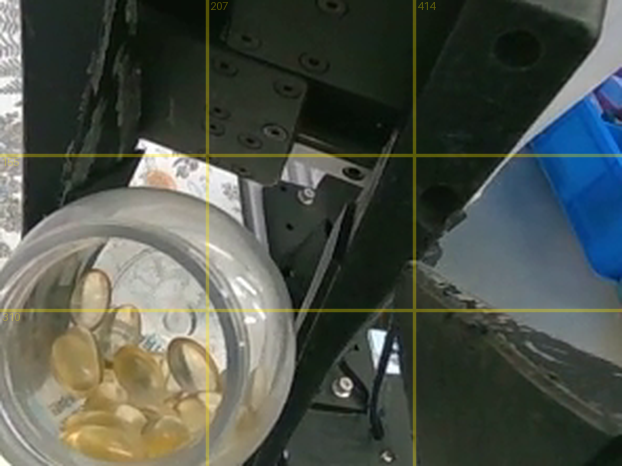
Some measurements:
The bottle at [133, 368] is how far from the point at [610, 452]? About 82 millimeters.
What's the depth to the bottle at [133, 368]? About 138 millimeters.
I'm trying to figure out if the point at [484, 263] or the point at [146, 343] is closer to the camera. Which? The point at [146, 343].
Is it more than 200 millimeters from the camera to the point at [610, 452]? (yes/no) No.
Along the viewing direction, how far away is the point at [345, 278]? About 164 millimeters.
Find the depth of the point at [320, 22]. About 161 millimeters.
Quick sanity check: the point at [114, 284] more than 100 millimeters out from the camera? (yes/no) Yes.
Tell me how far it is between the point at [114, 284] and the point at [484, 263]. About 661 millimeters.
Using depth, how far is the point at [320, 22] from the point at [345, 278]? About 50 millimeters.
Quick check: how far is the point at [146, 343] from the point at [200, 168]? About 526 millimeters.
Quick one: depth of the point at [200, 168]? About 658 millimeters.
